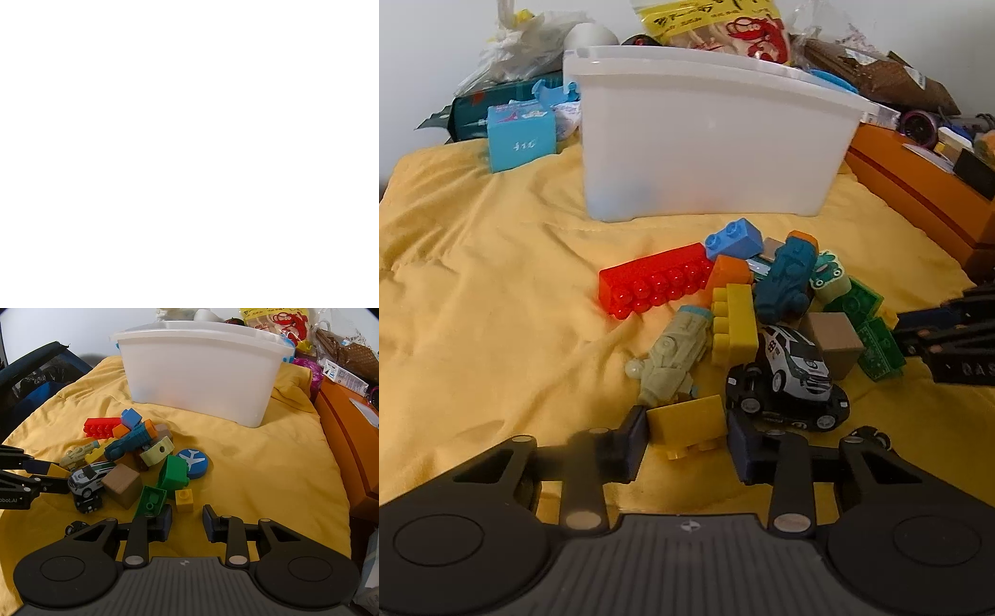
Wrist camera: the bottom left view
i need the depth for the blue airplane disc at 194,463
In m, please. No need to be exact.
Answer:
Maybe 0.20 m.
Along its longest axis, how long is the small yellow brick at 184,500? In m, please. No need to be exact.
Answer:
0.02 m, roughly.
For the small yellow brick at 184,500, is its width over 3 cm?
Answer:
no
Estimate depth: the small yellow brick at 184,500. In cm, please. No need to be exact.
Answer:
15 cm.
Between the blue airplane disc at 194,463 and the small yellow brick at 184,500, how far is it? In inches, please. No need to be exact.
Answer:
Around 2 in, point to point.
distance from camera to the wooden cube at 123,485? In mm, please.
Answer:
155 mm, roughly.
